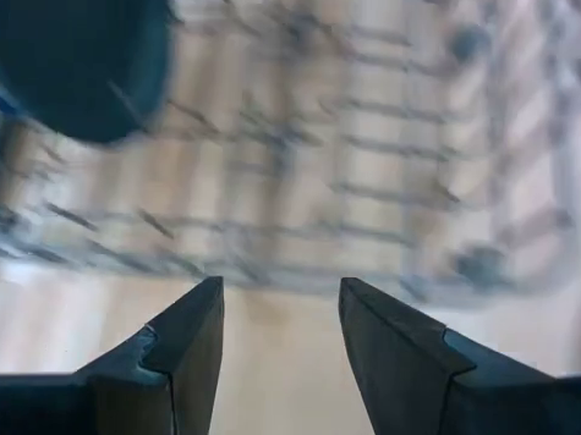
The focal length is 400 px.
Q: how much to move the arm left or right and up or down so it lines up with the dark teal plate at <62, 48>
Use centimetres. Roughly is fine.
A: left 12 centimetres, up 7 centimetres
Q: gripper pushed 10 centimetres where it points... still short of the dark teal plate at <62, 48>? True or false?
A: true
